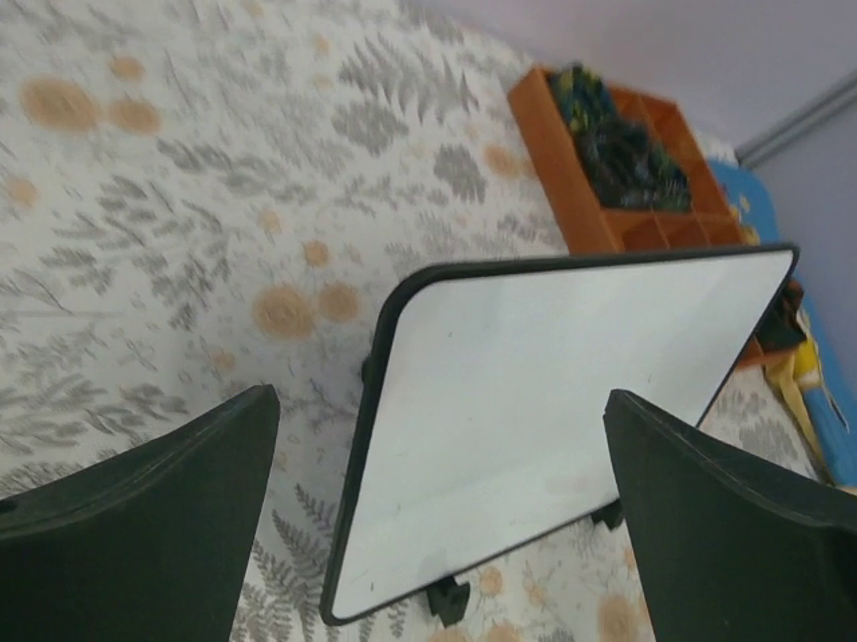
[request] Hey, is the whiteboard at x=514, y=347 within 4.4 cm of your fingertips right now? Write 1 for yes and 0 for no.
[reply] 0
